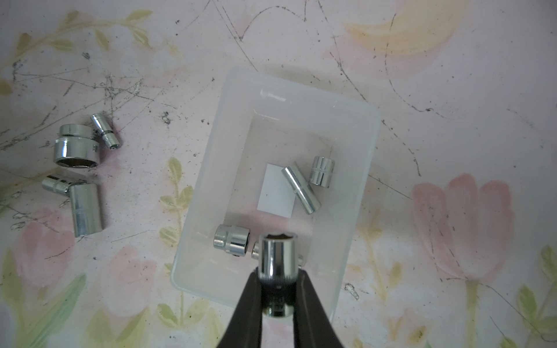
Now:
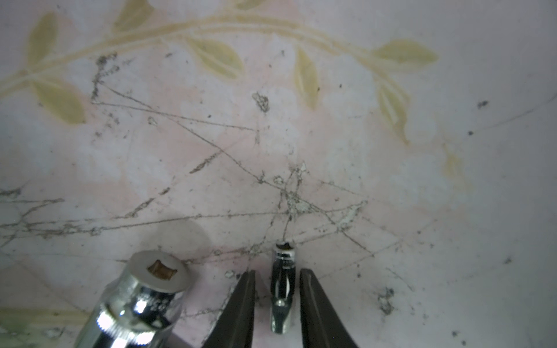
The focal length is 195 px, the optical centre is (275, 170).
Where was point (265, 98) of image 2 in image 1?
[87, 53]
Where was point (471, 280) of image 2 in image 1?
[200, 94]
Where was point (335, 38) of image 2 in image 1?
[109, 20]
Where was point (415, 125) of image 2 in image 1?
[152, 40]
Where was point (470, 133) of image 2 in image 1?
[176, 34]
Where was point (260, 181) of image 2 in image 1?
[94, 87]
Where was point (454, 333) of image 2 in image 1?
[202, 120]
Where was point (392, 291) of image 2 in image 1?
[167, 112]
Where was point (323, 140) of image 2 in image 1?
[116, 60]
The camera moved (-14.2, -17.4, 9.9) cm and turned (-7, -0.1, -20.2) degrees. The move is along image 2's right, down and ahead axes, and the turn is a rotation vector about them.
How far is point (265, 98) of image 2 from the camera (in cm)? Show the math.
Same point in image 1: (87, 53)
Lens distortion: small, but non-square pixels can throw off triangulation
Depth ≈ 9.3 cm
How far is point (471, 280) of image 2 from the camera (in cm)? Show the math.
Same point in image 1: (200, 94)
Lens distortion: small, but non-square pixels can throw off triangulation
Depth ≈ 9.7 cm
